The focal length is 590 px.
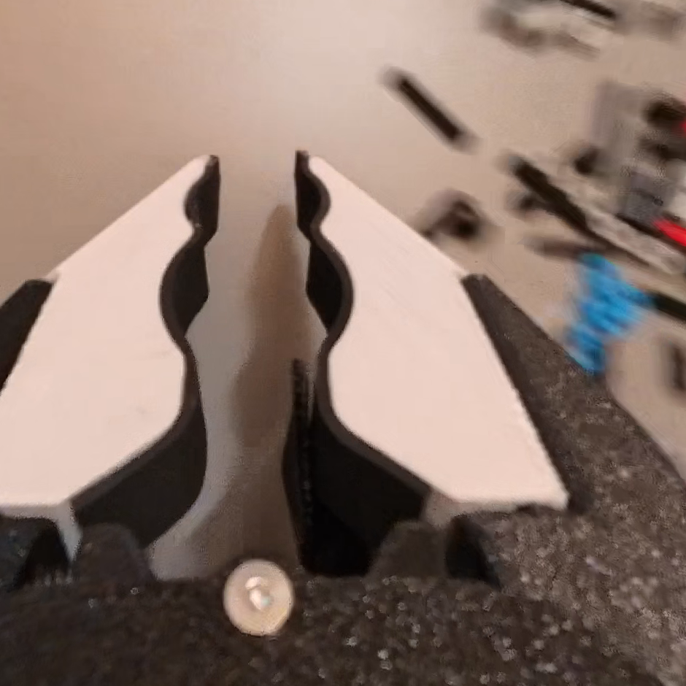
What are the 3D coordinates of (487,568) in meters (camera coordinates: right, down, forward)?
(0.013, 0.021, 0.066)

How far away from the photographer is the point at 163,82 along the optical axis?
15.6 cm

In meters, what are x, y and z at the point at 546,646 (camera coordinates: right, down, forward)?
(0.016, 0.024, 0.057)

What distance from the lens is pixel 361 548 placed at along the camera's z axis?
173mm

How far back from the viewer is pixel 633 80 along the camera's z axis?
0.18 m

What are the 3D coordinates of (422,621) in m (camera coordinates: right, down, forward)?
(0.006, 0.022, 0.057)

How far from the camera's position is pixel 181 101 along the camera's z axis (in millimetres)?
157

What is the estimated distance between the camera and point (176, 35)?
156mm

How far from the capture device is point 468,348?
0.284ft

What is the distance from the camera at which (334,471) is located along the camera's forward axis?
78 millimetres

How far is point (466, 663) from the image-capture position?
0.182 feet

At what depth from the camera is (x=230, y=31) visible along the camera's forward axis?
0.521 feet
